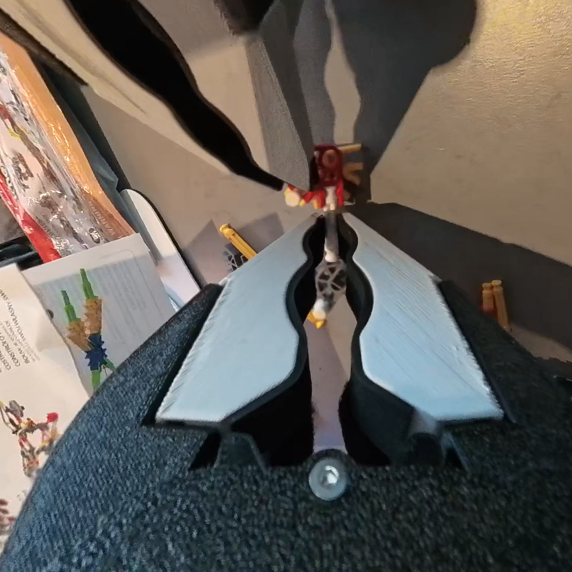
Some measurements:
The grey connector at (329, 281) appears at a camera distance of 161 millimeters.
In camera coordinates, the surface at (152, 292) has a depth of 215 millimeters.
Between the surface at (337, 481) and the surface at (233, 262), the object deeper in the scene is the surface at (233, 262).
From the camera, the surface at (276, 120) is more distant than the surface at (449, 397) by 26 millimeters.
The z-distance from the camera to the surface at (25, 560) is 56 millimeters.
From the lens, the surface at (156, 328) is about 219 millimeters away.
